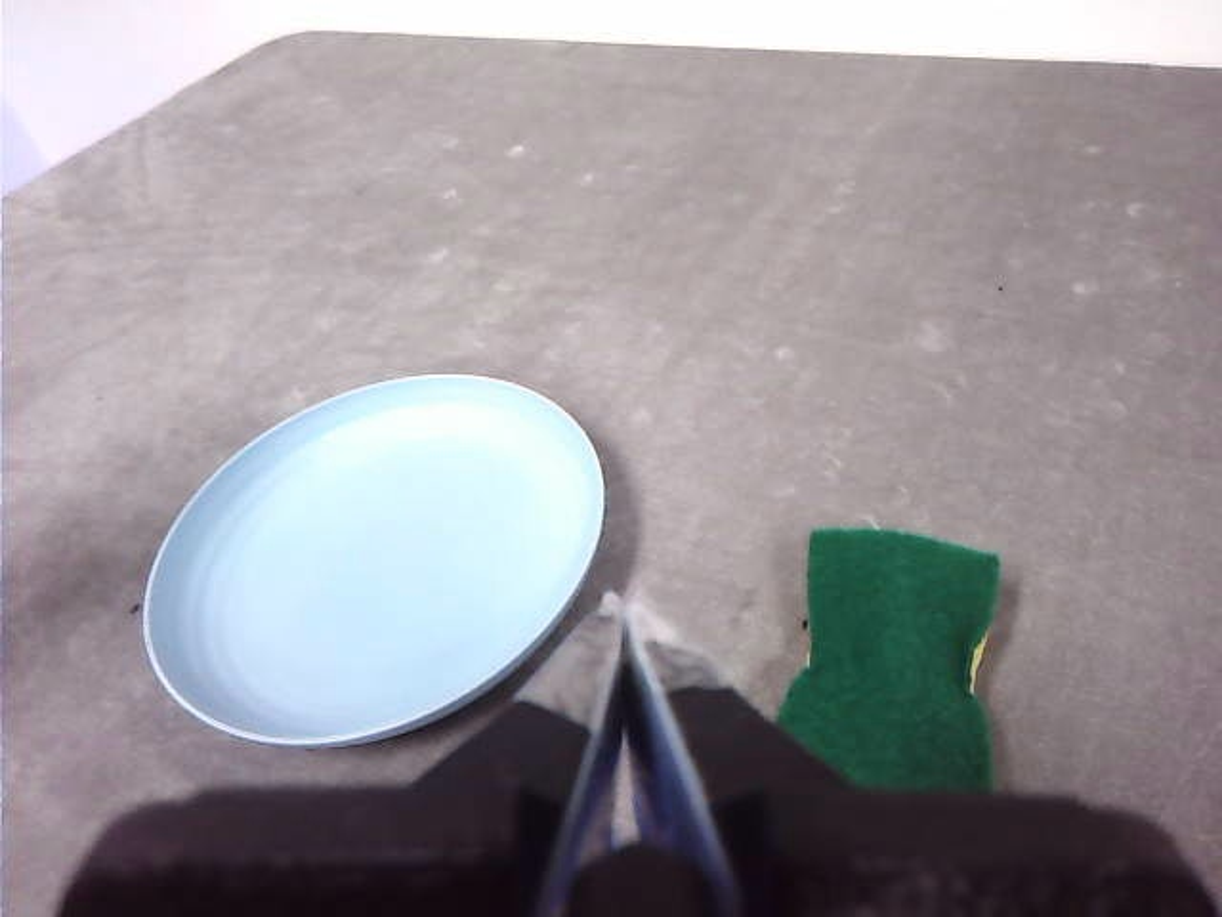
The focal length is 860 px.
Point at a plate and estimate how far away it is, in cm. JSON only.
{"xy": [367, 568], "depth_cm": 38.8}
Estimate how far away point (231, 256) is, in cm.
61.6
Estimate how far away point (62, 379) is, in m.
0.539
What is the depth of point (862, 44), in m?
0.693
